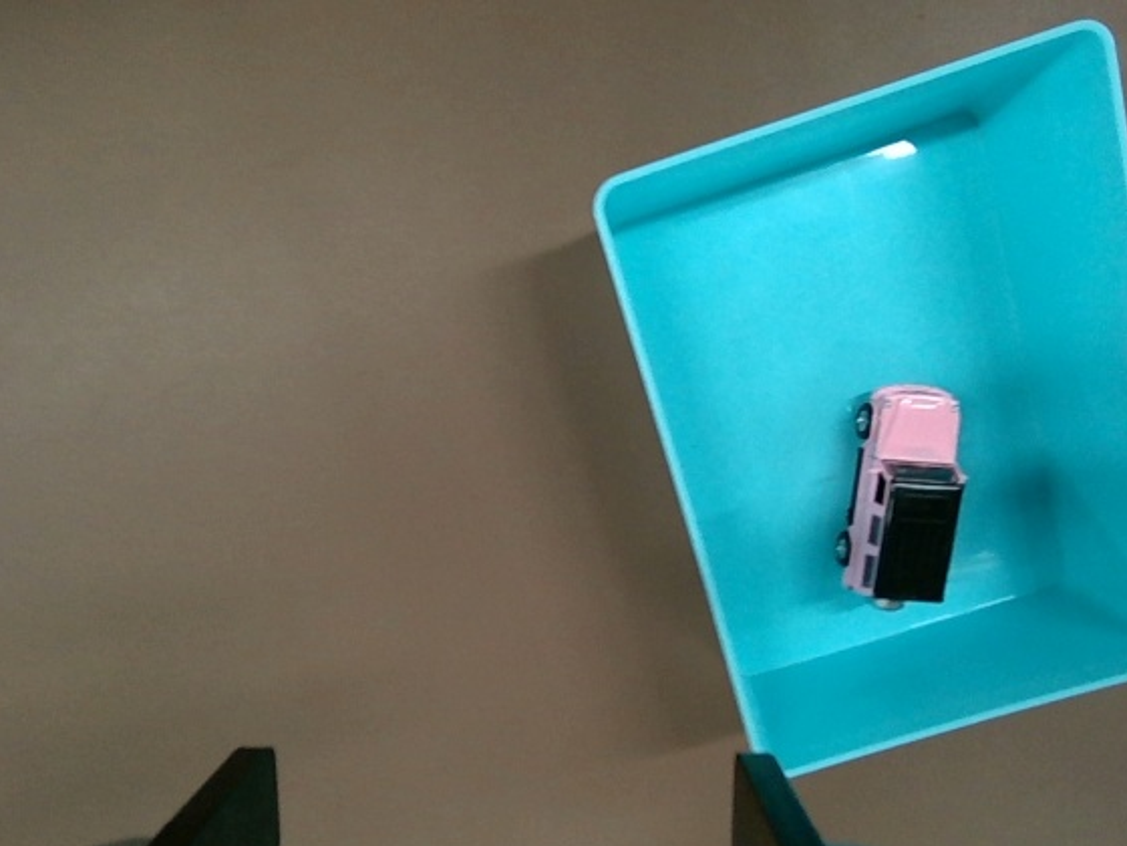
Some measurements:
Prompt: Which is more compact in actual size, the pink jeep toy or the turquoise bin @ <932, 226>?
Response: the pink jeep toy

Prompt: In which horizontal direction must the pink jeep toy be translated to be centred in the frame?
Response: left

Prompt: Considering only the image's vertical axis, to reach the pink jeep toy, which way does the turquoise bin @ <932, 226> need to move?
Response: down

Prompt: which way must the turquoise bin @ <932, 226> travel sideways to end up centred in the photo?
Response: left

